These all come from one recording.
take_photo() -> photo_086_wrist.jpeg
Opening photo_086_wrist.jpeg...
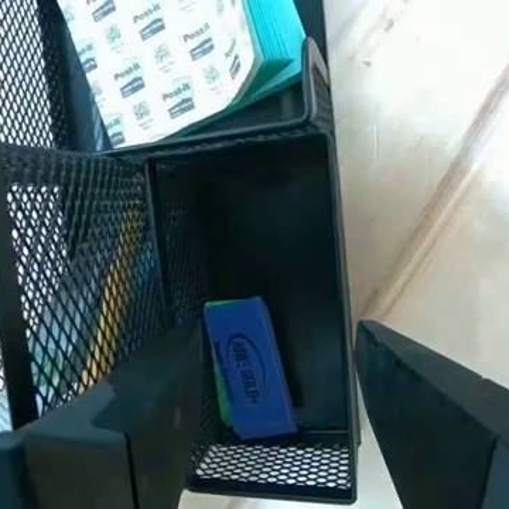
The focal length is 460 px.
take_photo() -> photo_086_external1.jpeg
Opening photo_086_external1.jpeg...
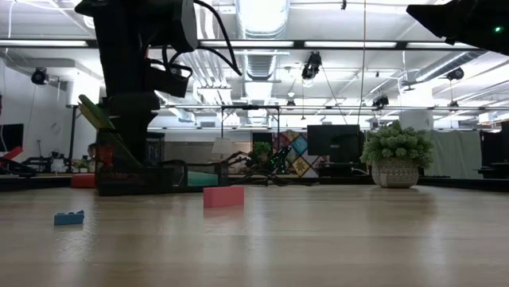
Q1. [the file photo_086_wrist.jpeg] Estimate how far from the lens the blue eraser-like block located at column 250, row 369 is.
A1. The blue eraser-like block located at column 250, row 369 sits 16 cm from the camera.

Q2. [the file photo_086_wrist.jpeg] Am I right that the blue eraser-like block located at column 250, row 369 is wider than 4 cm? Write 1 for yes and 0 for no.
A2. 0

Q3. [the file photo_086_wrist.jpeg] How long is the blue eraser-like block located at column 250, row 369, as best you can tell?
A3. The estimated length of the blue eraser-like block located at column 250, row 369 is 5 cm.

